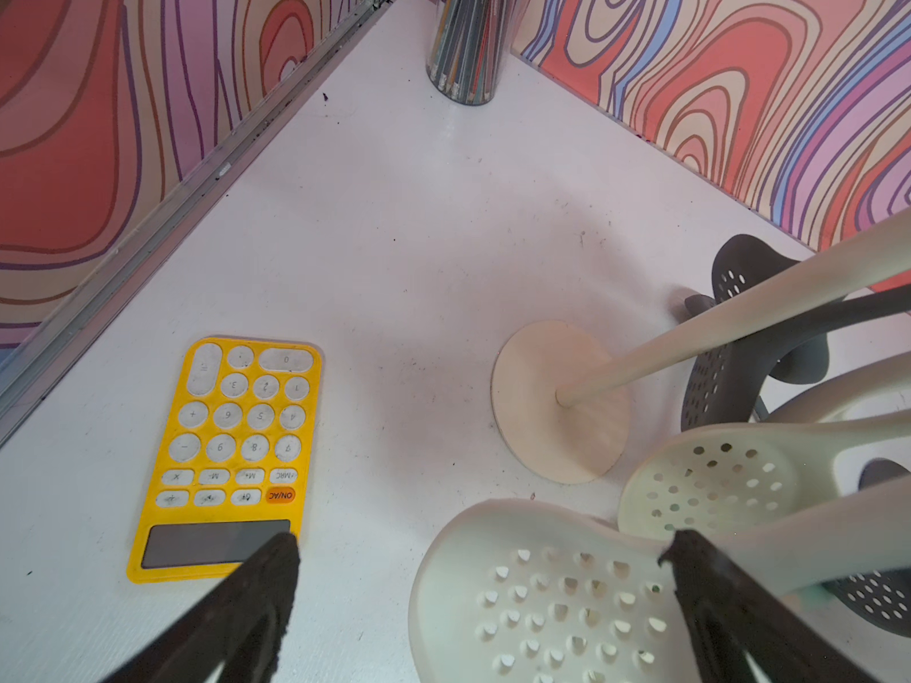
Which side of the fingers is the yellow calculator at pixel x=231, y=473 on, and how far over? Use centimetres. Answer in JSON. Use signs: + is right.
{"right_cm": -15.8}

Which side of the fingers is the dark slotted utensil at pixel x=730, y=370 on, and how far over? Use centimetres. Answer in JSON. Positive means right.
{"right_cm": 12.8}

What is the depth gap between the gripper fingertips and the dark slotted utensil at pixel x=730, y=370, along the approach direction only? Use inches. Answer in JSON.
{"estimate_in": 4.2}

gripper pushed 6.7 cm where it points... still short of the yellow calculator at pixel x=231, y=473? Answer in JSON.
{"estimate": true}

